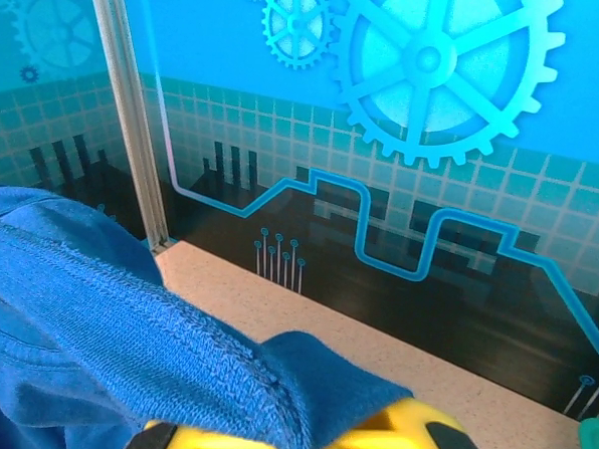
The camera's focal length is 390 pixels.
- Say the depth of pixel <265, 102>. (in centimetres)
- Depth: 68.0 centimetres.
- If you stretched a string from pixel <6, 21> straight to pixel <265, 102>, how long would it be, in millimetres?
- About 435 millimetres apart.
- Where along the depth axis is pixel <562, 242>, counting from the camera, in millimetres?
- It's roughly 515 millimetres from the lens.
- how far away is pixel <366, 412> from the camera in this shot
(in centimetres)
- Approximately 6.8 centimetres.
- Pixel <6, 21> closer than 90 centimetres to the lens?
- Yes
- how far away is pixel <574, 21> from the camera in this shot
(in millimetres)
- It's 417 millimetres away.
